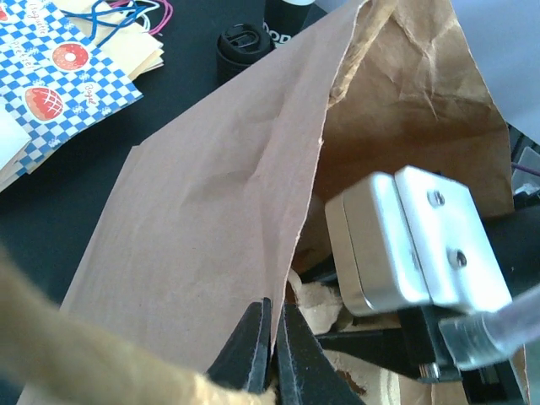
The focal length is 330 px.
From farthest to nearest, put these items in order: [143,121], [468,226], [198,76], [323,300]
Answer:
[198,76]
[143,121]
[323,300]
[468,226]

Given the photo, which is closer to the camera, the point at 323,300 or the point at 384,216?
the point at 384,216

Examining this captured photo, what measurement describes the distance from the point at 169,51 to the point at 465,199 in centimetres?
53.8

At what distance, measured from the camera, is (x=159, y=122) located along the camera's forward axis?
47.5 cm

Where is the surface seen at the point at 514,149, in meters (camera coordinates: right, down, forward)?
(0.467, -0.106, 0.628)

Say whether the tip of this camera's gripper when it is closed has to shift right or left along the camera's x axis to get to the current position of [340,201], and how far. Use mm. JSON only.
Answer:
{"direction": "right", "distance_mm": 24}

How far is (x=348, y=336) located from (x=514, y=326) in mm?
98

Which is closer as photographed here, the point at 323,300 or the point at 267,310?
the point at 267,310

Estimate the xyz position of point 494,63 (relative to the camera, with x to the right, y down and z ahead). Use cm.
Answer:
(38.9, -24.6, 57.0)

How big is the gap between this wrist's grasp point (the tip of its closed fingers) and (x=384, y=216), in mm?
45

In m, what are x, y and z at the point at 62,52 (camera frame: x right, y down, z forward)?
(-0.274, -0.200, 0.429)

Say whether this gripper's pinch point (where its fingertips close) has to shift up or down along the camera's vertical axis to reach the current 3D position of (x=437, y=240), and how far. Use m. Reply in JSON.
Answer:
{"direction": "up", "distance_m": 0.023}

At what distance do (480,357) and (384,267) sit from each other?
3.4 centimetres

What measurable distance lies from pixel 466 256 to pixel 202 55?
547 mm

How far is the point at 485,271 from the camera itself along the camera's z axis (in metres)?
0.102

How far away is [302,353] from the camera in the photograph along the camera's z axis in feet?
0.203

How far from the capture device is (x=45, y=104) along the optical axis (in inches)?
15.60

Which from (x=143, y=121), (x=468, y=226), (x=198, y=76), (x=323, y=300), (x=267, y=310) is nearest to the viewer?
(x=267, y=310)

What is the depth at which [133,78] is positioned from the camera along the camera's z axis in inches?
18.99

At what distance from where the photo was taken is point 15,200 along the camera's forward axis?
38.7 cm

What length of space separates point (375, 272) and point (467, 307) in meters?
0.026

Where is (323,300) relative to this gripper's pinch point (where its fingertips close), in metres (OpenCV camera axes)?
(0.030, 0.022, 0.095)

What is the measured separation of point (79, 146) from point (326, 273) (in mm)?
393

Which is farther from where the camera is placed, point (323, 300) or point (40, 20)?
point (40, 20)

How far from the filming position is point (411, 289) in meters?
0.091

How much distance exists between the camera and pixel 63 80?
0.415 meters

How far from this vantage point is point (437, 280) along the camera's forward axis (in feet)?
0.290
